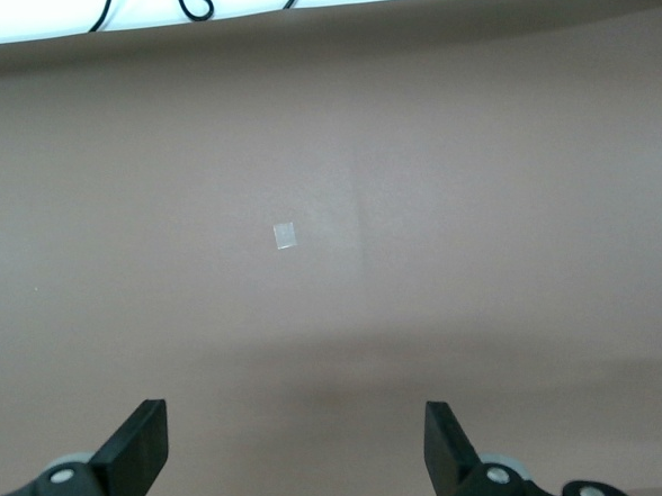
The spot at x=34, y=189 lies at roughly 546 mm from the camera.
The depth of the spot at x=96, y=276 is 543 mm.
Judging by eye, the spot at x=596, y=436 is 522 mm from the camera.
Straight-line distance, the spot at x=596, y=436 to the spot at x=609, y=280: 188 mm.
Measured point to point, the spot at x=374, y=7 and the spot at x=609, y=441 are 597 mm apart.
From where the picture was taken, the spot at x=609, y=280 is about 524 mm away.
